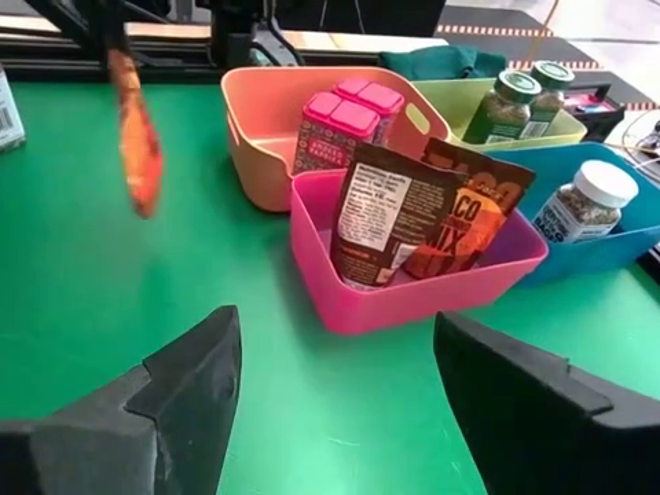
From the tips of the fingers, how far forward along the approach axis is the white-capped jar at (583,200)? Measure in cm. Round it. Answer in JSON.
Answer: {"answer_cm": 26}
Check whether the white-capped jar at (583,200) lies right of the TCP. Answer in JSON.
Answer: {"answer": true}
